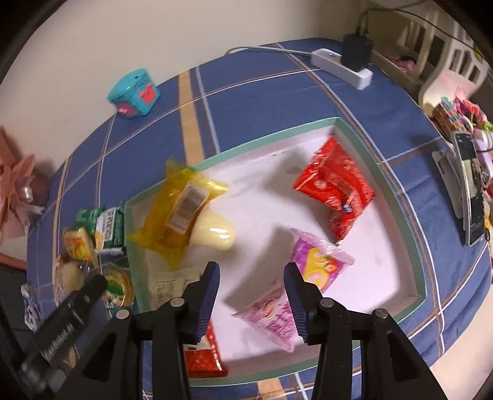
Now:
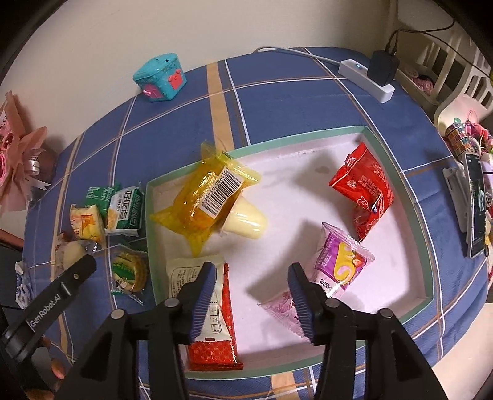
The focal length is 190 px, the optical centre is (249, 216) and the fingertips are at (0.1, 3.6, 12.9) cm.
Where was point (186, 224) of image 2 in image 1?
[159, 241]
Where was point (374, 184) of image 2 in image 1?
[346, 181]
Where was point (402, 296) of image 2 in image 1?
[392, 296]
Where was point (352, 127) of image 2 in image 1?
[323, 120]
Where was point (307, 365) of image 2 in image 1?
[292, 371]
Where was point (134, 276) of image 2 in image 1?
[123, 292]
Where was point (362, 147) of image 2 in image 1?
[332, 141]
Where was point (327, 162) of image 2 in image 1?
[298, 161]
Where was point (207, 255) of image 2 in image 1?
[183, 268]
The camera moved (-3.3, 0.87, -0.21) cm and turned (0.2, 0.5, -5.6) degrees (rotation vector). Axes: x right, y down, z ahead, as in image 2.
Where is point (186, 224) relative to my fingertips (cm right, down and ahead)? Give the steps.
Match in image 1: (159, 241)
Lens distortion: too large to triangulate
Depth ≈ 16.2 cm
Right of the camera ≈ -5.6 cm
Down from the camera ≈ 0.7 cm
Offset = (right, down, depth) − fingertips = (-5.6, 0.7, 16.2) − (0.1, 3.6, 12.9) = (-5.7, -2.9, 3.3) cm
Between the fingers? no
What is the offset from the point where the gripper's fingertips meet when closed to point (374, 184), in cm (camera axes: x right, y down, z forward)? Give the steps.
Match in image 1: (346, 181)
Lens distortion: too large to triangulate
Depth ≈ 14.5 cm
Right of the camera ≈ 11.4 cm
Down from the camera ≈ -3.0 cm
Offset = (right, down, depth) − fingertips = (11.4, -3.0, 14.5) − (0.1, 3.6, 12.9) = (11.3, -6.6, 1.6) cm
Between the fingers? no
